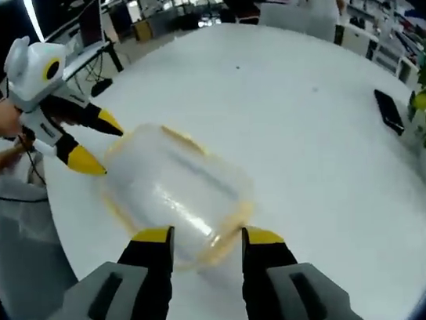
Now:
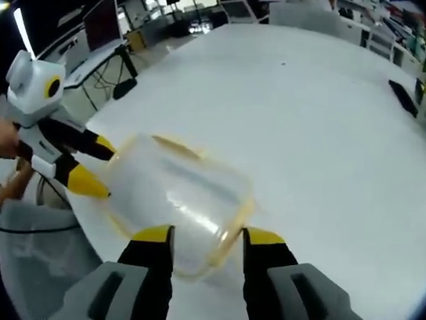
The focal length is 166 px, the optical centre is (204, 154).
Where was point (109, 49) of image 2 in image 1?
[98, 46]
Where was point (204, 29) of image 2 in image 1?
[214, 24]
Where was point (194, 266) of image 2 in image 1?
[93, 234]
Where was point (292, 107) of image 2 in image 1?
[215, 115]
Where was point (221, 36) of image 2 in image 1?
[202, 36]
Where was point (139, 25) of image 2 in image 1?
[149, 15]
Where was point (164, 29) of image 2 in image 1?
[174, 21]
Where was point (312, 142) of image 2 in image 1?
[215, 153]
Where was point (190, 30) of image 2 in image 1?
[199, 23]
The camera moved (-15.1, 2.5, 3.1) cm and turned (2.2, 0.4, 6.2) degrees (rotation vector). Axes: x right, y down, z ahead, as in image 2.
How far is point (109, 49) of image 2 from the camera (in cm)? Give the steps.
Same point in image 1: (98, 46)
Lens distortion: too large to triangulate
Depth ≈ 48.2 cm
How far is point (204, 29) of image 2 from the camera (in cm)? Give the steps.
Same point in image 1: (214, 24)
Lens distortion: too large to triangulate
Depth ≈ 357.3 cm
